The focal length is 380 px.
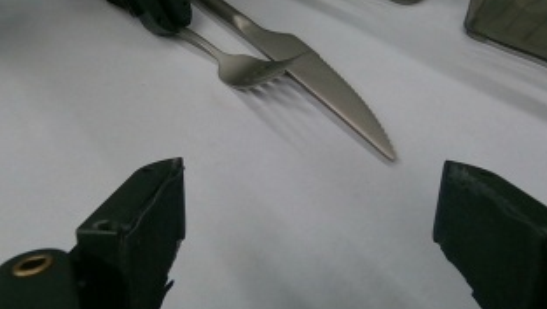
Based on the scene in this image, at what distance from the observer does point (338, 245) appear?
134 mm

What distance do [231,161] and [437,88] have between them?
3.87 inches

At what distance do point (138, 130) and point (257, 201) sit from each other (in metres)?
0.076

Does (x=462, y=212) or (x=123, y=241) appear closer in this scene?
(x=123, y=241)

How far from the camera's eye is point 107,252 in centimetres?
6.1

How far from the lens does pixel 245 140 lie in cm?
17.0

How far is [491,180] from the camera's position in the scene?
0.082m

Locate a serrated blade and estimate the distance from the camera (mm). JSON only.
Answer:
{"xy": [313, 75], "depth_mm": 184}

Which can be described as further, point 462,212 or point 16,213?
point 16,213

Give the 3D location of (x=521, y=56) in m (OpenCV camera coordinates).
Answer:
(0.115, -0.046, 0.175)

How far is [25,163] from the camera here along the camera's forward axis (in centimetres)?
18.5

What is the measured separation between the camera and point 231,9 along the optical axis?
231 millimetres

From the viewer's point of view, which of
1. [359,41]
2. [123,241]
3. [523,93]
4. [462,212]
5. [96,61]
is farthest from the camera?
[96,61]

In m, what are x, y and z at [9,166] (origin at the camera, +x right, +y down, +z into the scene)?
(-0.130, 0.006, 0.185)

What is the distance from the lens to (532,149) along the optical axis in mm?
145

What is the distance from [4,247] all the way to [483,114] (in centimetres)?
20.7

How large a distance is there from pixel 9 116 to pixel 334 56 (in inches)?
7.15

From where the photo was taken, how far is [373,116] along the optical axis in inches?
6.52
